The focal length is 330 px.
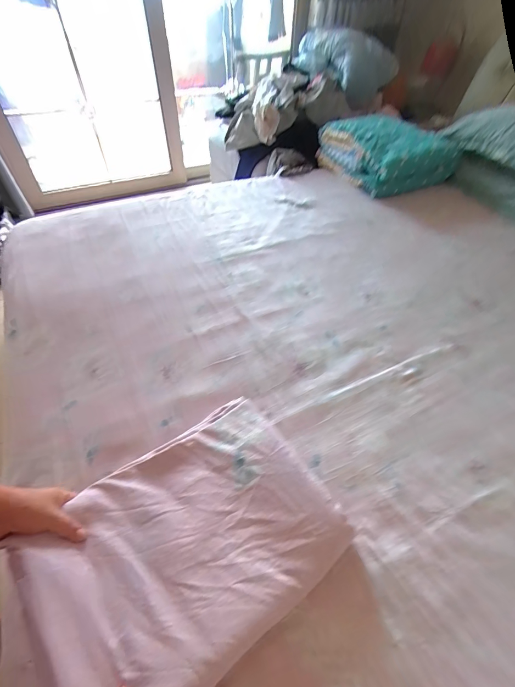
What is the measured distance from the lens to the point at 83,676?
0.358 m

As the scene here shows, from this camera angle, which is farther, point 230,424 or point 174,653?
point 230,424

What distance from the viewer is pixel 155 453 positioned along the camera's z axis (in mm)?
573

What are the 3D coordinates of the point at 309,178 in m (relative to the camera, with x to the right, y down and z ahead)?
(0.222, -0.697, 1.395)

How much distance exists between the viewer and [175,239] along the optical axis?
1.115m

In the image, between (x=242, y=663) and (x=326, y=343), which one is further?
(x=326, y=343)

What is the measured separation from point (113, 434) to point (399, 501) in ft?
1.792

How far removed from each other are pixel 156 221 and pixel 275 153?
716 mm

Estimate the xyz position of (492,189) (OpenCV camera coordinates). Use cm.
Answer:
(86.5, -56.8, 121.3)

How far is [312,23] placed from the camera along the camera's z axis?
1.649m

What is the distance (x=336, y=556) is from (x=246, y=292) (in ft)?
2.137

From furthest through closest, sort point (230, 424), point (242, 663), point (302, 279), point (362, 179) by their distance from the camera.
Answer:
point (362, 179), point (302, 279), point (230, 424), point (242, 663)

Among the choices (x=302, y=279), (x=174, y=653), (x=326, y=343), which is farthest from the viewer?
(x=302, y=279)

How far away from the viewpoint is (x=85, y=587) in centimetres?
41.6

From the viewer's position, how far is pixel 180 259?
1032 millimetres

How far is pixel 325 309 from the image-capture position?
89.7 cm

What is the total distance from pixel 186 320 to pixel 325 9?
1.845 metres

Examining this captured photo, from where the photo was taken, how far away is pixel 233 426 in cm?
62.0

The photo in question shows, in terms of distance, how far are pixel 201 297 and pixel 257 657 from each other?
72.7cm

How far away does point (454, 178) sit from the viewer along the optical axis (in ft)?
4.300

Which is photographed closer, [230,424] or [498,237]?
[230,424]

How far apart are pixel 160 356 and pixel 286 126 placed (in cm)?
130.2

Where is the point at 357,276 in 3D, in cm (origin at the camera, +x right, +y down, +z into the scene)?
(29.6, -19.7, 97.2)
